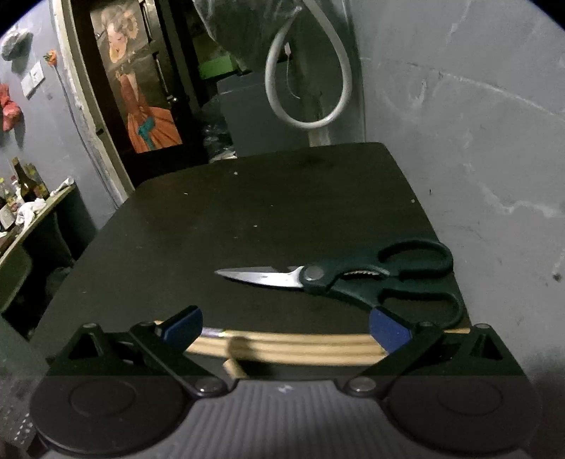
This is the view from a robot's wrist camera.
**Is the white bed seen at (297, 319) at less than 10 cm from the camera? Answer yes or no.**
I can't spot any white bed.

